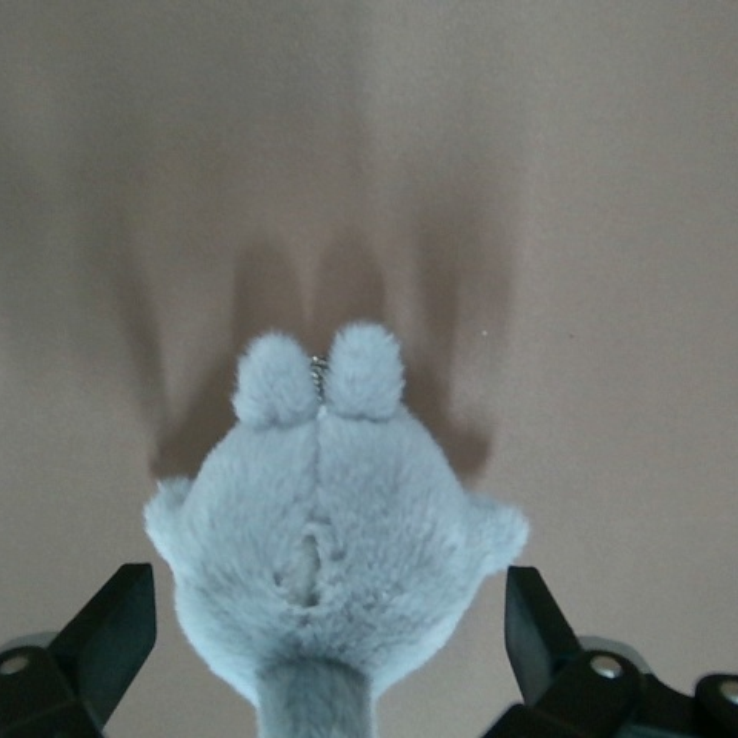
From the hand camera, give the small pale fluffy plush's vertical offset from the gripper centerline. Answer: 2.3 cm up
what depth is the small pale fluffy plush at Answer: roughly 14.3 cm
